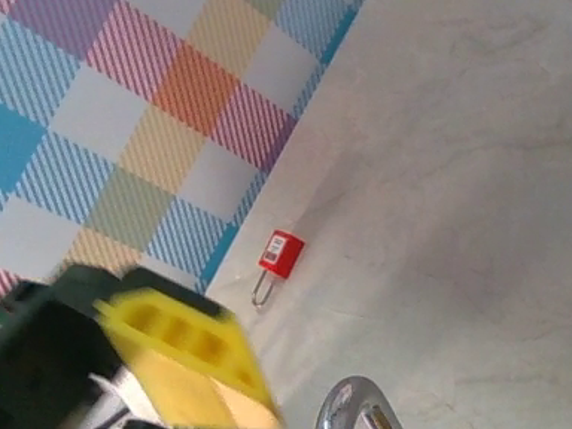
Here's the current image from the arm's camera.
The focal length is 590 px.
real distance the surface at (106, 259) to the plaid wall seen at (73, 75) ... 22.9 cm.
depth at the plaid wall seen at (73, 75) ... 70.2 cm.
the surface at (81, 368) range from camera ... 20.7 cm.
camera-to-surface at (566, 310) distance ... 36.4 cm.
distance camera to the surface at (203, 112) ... 77.9 cm.
